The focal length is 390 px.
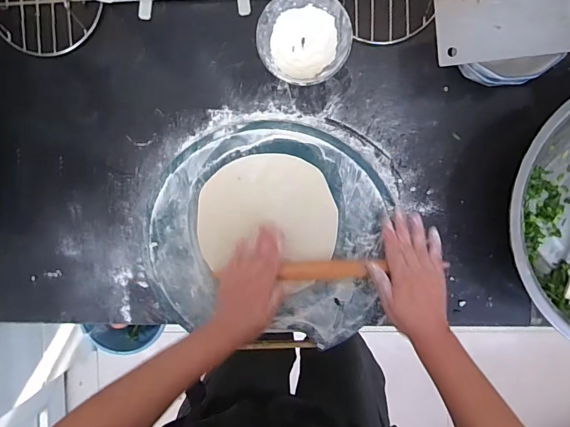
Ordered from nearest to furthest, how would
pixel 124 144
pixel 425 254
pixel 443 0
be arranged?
1. pixel 443 0
2. pixel 425 254
3. pixel 124 144

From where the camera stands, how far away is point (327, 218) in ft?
1.808

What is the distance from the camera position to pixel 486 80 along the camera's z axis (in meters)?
0.481

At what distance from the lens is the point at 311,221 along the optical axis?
1.811 feet

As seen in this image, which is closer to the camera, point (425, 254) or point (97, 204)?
point (425, 254)

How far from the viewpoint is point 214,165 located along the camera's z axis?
556 mm

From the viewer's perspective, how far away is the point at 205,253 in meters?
0.555

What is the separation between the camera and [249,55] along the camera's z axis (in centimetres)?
55.5

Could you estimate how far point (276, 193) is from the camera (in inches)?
21.55

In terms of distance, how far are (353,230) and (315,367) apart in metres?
0.585

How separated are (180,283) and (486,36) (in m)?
0.509

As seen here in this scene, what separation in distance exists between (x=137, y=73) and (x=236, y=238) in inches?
11.20

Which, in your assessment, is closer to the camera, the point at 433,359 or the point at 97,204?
the point at 433,359

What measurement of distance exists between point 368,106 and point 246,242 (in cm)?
25.7

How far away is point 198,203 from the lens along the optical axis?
56.0cm

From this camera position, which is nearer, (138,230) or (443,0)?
(443,0)

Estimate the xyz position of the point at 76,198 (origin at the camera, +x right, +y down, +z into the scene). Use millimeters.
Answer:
(-311, -22, 576)

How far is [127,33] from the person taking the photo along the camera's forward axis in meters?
0.560

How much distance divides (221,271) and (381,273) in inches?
8.53

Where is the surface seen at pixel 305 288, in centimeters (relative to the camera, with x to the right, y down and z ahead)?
(2.9, 10.6, 55.5)

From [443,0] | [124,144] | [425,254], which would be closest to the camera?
[443,0]

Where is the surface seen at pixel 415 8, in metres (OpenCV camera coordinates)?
(0.182, -0.286, 0.539)

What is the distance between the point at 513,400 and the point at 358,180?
4.823 ft
